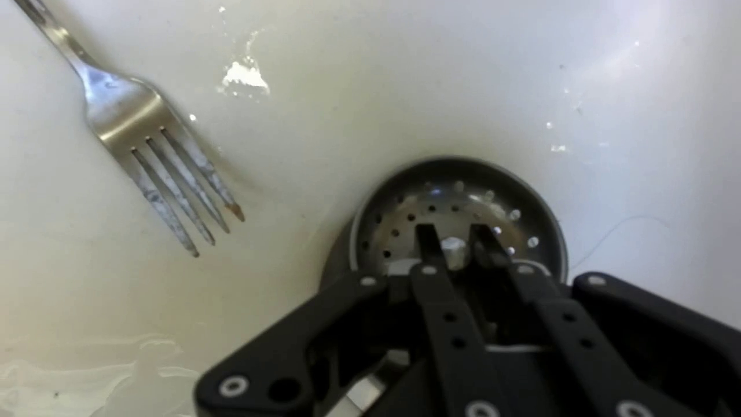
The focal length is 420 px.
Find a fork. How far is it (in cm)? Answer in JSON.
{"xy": [137, 126], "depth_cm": 15.7}
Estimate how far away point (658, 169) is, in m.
0.217
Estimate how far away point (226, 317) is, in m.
0.164
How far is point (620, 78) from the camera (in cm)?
21.4
